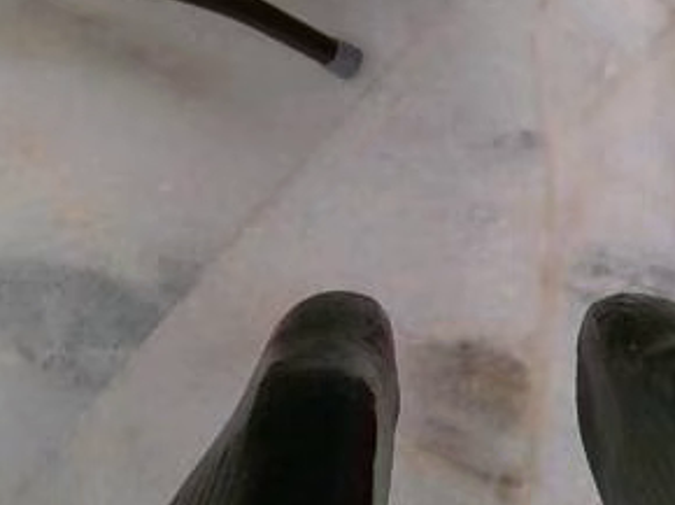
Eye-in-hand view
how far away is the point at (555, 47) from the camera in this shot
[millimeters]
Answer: 765 mm.
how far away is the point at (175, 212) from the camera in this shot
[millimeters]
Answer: 713 mm.
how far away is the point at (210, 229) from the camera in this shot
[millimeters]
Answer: 712 mm.
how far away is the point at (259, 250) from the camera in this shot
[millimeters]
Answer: 711 mm.
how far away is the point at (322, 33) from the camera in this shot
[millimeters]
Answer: 713 mm.
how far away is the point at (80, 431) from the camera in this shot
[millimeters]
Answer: 668 mm.
